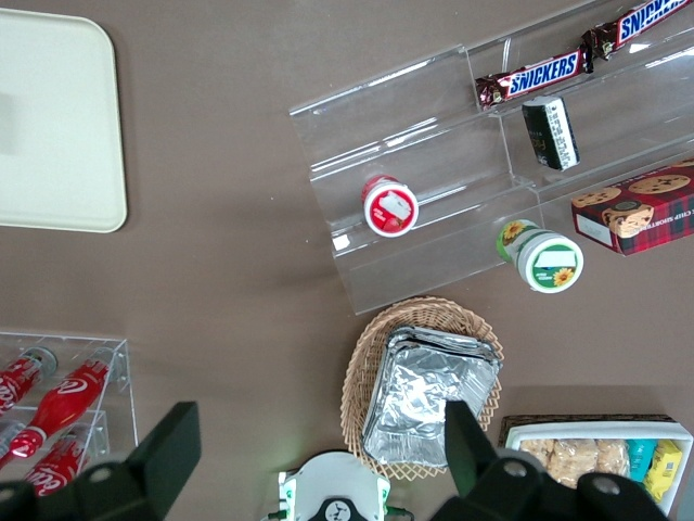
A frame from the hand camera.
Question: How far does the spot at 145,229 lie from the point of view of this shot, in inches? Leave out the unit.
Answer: 23

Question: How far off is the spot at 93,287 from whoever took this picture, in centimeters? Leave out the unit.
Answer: 61

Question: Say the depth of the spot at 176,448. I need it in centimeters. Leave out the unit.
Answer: 12

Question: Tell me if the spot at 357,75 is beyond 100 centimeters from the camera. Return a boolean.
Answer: False

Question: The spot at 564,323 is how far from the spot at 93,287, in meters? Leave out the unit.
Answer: 0.69

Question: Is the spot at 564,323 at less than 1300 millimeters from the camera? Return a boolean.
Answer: True

